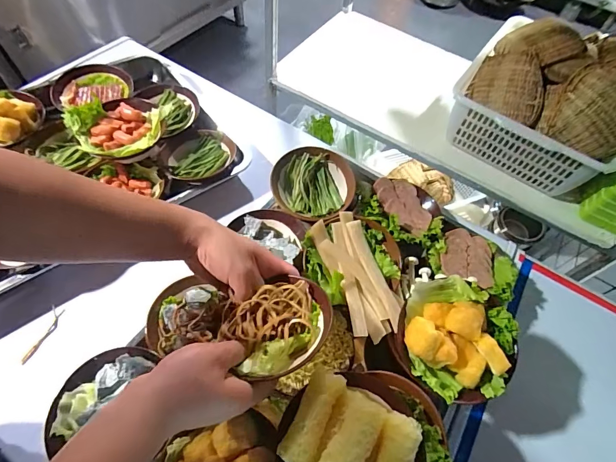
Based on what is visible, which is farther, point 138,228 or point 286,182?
point 286,182

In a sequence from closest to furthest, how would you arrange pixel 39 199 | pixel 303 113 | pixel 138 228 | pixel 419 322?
pixel 39 199
pixel 138 228
pixel 419 322
pixel 303 113

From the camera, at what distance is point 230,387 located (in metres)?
0.326

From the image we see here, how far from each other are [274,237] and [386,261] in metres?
0.181

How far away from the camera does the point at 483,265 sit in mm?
572

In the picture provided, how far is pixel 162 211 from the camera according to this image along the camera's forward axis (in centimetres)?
39.0

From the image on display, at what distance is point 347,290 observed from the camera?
474mm

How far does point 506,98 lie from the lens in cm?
83.9

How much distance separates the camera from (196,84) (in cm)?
82.0

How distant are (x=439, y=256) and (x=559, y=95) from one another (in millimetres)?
539

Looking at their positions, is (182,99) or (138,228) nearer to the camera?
(138,228)

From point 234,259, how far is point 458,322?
0.262m

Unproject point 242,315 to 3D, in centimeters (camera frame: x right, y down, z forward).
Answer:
(-7.2, 9.3, 40.0)

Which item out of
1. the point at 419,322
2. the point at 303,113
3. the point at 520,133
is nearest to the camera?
the point at 419,322

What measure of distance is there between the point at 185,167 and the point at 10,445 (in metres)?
0.436

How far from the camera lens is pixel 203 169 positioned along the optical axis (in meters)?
0.632

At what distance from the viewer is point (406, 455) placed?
0.332 m

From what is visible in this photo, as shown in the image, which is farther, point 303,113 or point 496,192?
point 303,113

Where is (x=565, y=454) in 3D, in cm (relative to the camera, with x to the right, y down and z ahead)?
(35.0, 30.4, 49.4)

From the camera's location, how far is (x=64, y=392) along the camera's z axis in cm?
42.3

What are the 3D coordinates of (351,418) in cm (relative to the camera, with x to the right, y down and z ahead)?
(4.1, 17.8, 34.6)

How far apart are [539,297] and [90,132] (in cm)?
79.0

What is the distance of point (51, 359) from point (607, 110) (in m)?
1.056
